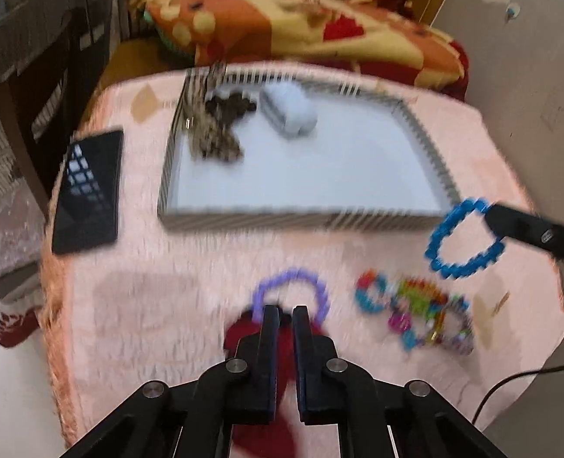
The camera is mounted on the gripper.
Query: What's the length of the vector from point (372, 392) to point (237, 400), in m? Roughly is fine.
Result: 0.04 meters
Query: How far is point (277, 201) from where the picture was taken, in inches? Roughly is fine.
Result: 10 inches
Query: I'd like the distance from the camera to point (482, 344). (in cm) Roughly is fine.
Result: 23 centimeters
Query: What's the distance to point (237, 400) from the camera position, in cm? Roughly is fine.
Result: 6 centimeters
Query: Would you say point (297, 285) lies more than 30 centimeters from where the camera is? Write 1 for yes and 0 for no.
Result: 0
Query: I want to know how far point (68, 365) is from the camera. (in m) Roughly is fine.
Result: 0.15 meters
